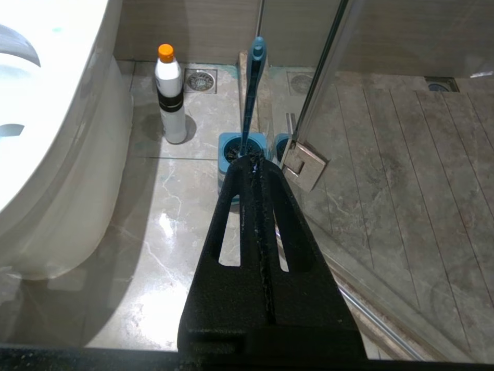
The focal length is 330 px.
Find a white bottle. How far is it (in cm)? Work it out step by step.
Location: (168, 70)
Endpoints: (158, 95), (183, 91)
Span in the image = √((183 − 158)² + (95 − 91)²) = 25 px
Real span ≈ 5.6 cm
Distance from the camera = focal length × real span ÷ span in the image = 330 × 5.6 ÷ 25 = 73.9 cm
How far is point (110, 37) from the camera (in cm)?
53.6
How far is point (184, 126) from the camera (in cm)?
84.8
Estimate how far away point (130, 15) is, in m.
0.921
